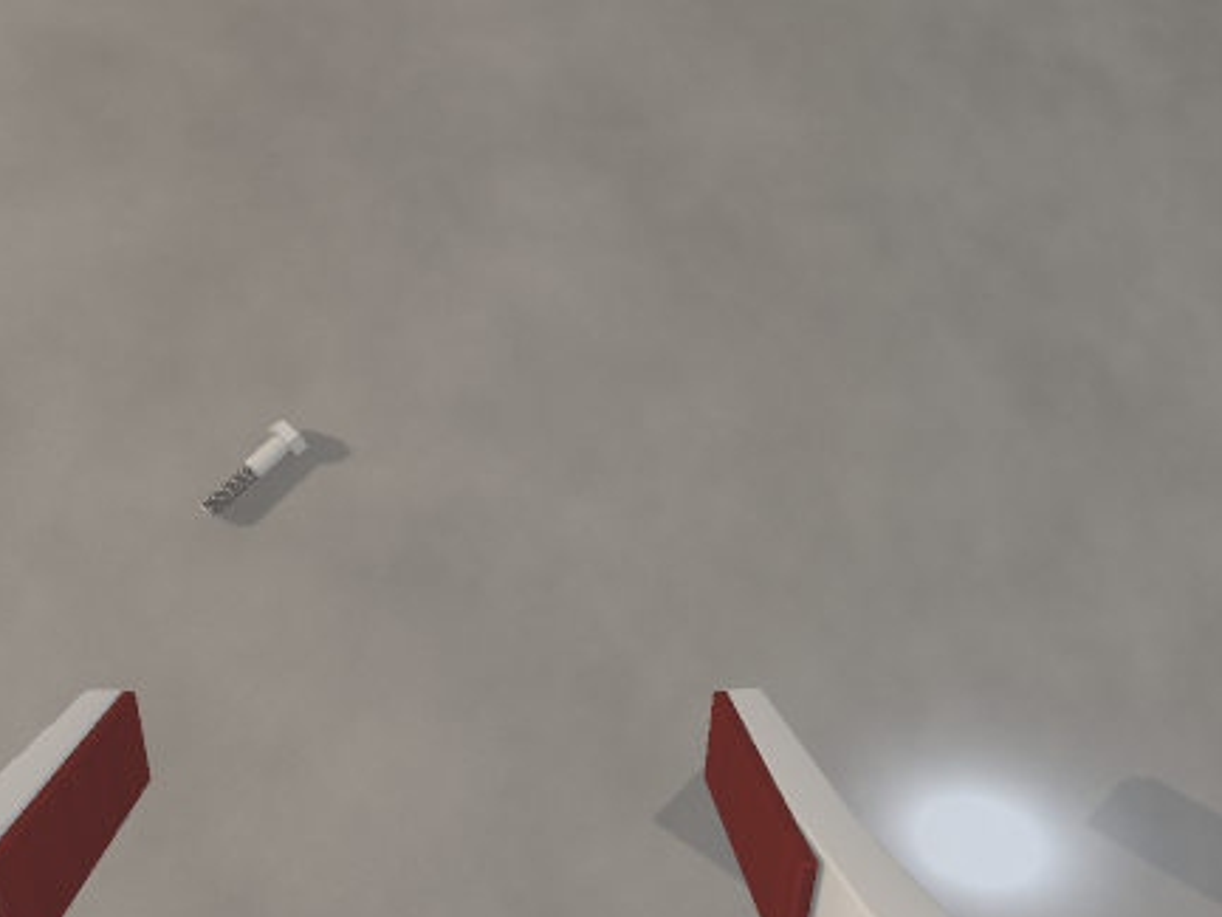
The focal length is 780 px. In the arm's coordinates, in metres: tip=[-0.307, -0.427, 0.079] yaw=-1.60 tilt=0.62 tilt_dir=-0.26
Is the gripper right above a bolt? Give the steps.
Bolt: pixel (255, 466)
Spot straight below the gripper: (402, 734)
Gap right in the image: about -0.042 m
Gap up in the image: about 0.070 m
Image right, in the arm's axes = (cos(yaw), sin(yaw)) = (cos(-1.60), sin(-1.60)) = (-0.029, -1.000)
Image up, in the arm's axes = (-sin(yaw), cos(yaw)) = (1.000, -0.029)
Move = gap right * image right + gap up * image up = -0.042 * (-0.029, -1.000) + 0.070 * (1.000, -0.029) = (0.071, 0.040) m
Target = tip + move = (-0.307, -0.427) + (0.071, 0.040) = (-0.236, -0.387) m
Distance to move = sqrt(0.071^2 + 0.040^2) = 0.081 m
Lined up (within 0.02 m)? 0.081 >= 0.02, so no
